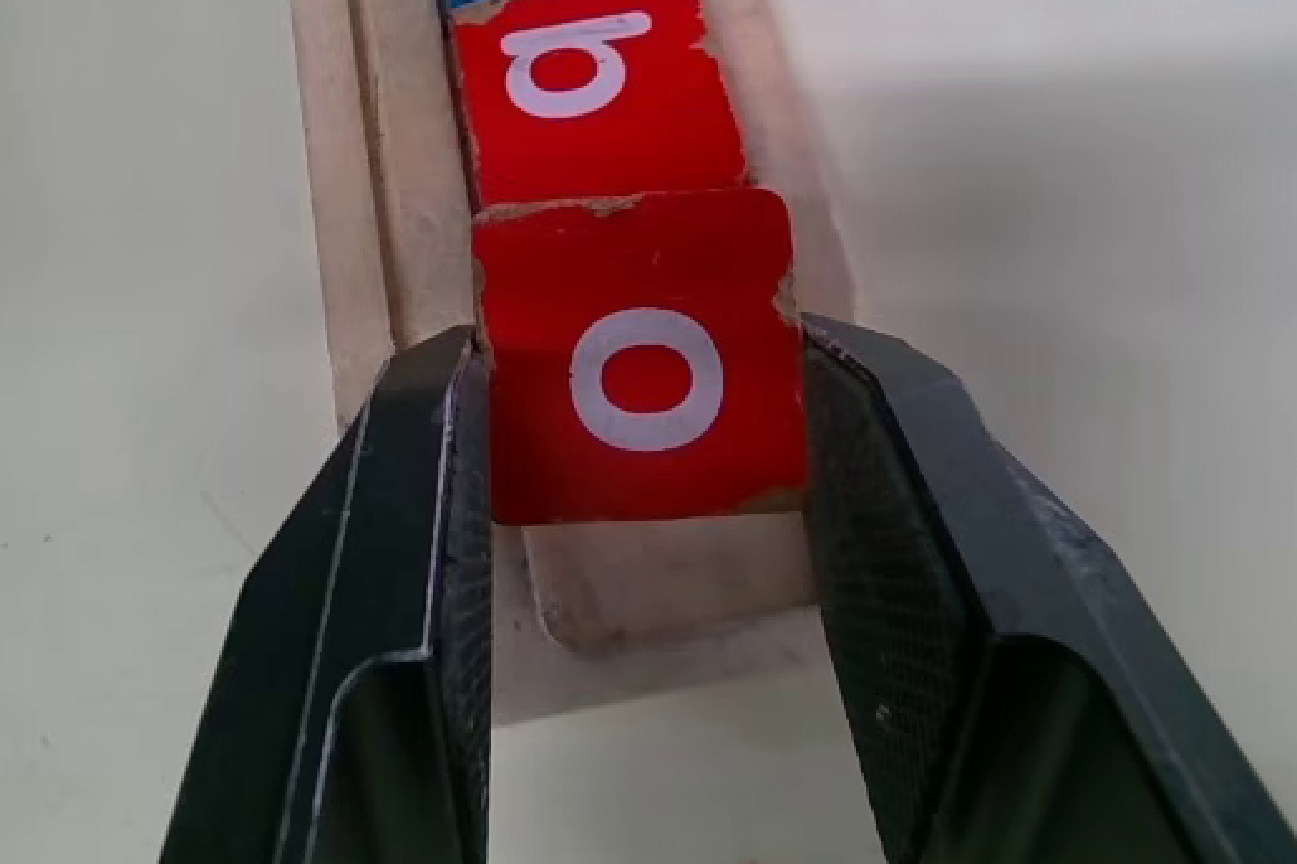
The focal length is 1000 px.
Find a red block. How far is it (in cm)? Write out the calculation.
Pixel: (643, 338)
Endpoints: (630, 199), (653, 518)
Size in pixels = sqrt((653 - 630)^2 + (518 - 199)^2) = 320 px
Actual size ≈ 3.0 cm
Depth = focal length * actual size / size in pixels = 1000 * 3.0 / 320 = 9.4 cm
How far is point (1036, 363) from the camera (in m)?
0.12
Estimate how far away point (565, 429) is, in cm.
9.4
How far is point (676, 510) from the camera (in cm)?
9.2
